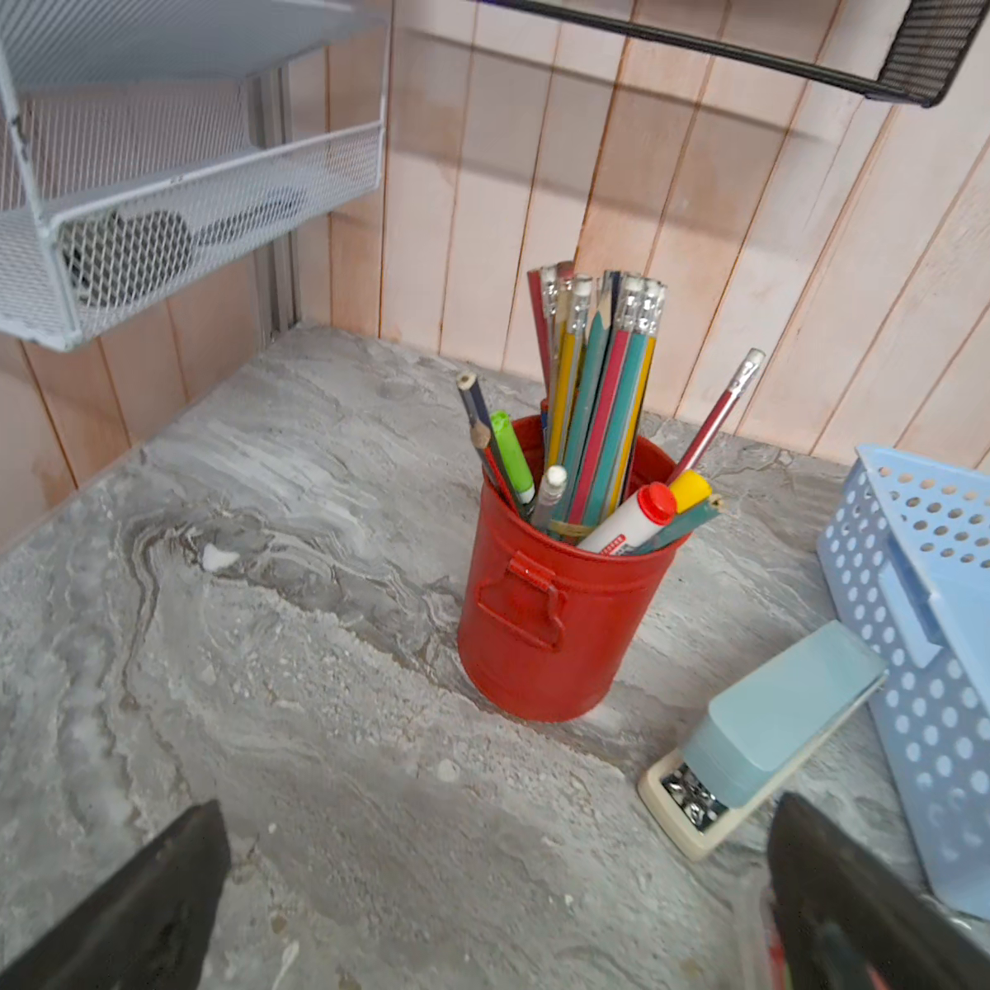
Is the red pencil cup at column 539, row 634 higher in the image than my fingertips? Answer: yes
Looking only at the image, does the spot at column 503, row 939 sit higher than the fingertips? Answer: no
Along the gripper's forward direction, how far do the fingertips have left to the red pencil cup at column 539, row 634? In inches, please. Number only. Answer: 5.1
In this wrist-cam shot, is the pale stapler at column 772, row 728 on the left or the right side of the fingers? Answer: right
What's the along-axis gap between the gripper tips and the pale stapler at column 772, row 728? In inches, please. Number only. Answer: 4.0
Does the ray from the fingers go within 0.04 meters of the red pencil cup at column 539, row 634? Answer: no
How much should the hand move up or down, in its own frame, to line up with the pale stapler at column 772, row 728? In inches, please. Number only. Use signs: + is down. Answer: 3.6
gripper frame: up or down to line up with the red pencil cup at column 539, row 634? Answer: down
